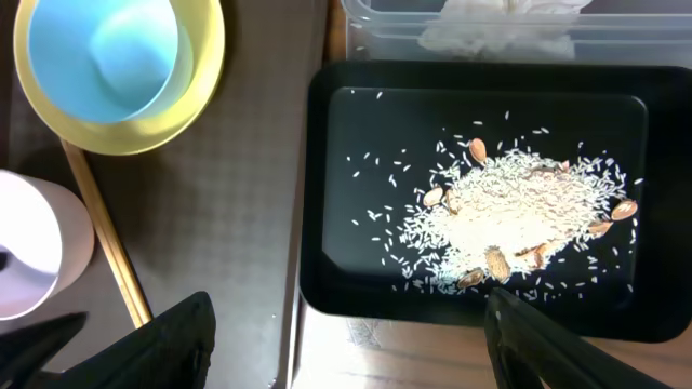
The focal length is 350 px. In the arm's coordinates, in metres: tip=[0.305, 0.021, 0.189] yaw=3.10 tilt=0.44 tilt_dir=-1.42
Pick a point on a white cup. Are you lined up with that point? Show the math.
White cup: at (39, 225)
Going straight down, the gripper lands at: (365, 235)
Error right in the image ≈ -0.294 m
Error up in the image ≈ 0.003 m
Image right, in the arm's axes = (cos(yaw), sin(yaw)) = (cos(3.10), sin(3.10)) = (-0.999, 0.042)
Image up, in the arm's axes = (-sin(yaw), cos(yaw)) = (-0.042, -0.999)
Move = error right · image right + error up · image up = -0.294 · (-0.999, 0.042) + 0.003 · (-0.042, -0.999) = (0.294, -0.015) m
New position = tip + move = (0.305, 0.021) + (0.294, -0.015) = (0.599, 0.006) m
Length of the move = √(0.294² + (-0.015)²) = 0.294 m
Lined up (within 0.02 m)? 0.294 ≥ 0.02, so no
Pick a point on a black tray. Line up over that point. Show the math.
Black tray: at (613, 107)
Going straight down, the gripper lands at: (365, 235)
Error right in the image ≈ 0.192 m
Error up in the image ≈ 0.104 m
Image right, in the arm's axes = (cos(yaw), sin(yaw)) = (cos(3.10), sin(3.10)) = (-0.999, 0.042)
Image up, in the arm's axes = (-sin(yaw), cos(yaw)) = (-0.042, -0.999)
Move = error right · image right + error up · image up = 0.192 · (-0.999, 0.042) + 0.104 · (-0.042, -0.999) = (-0.196, -0.096) m
New position = tip + move = (0.305, 0.021) + (-0.196, -0.096) = (0.109, -0.075) m
Length of the move = √((-0.196)² + (-0.096)²) = 0.218 m
Lined up before the move (within 0.02 m)? 0.218 ≥ 0.02, so no
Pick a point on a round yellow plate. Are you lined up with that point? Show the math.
Round yellow plate: at (133, 136)
Going straight down, the gripper lands at: (365, 235)
Error right in the image ≈ -0.199 m
Error up in the image ≈ 0.082 m
Image right, in the arm's axes = (cos(yaw), sin(yaw)) = (cos(3.10), sin(3.10)) = (-0.999, 0.042)
Image up, in the arm's axes = (-sin(yaw), cos(yaw)) = (-0.042, -0.999)
Move = error right · image right + error up · image up = -0.199 · (-0.999, 0.042) + 0.082 · (-0.042, -0.999) = (0.195, -0.090) m
New position = tip + move = (0.305, 0.021) + (0.195, -0.090) = (0.500, -0.069) m
Length of the move = √(0.195² + (-0.090)²) = 0.215 m
Lined up (within 0.02 m)? 0.215 ≥ 0.02, so no
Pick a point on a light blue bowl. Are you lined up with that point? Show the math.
Light blue bowl: at (102, 41)
Going straight down, the gripper lands at: (365, 235)
Error right in the image ≈ -0.228 m
Error up in the image ≈ 0.164 m
Image right, in the arm's axes = (cos(yaw), sin(yaw)) = (cos(3.10), sin(3.10)) = (-0.999, 0.042)
Image up, in the arm's axes = (-sin(yaw), cos(yaw)) = (-0.042, -0.999)
Move = error right · image right + error up · image up = -0.228 · (-0.999, 0.042) + 0.164 · (-0.042, -0.999) = (0.221, -0.173) m
New position = tip + move = (0.305, 0.021) + (0.221, -0.173) = (0.526, -0.152) m
Length of the move = √(0.221² + (-0.173)²) = 0.281 m
Lined up (within 0.02 m)? 0.281 ≥ 0.02, so no
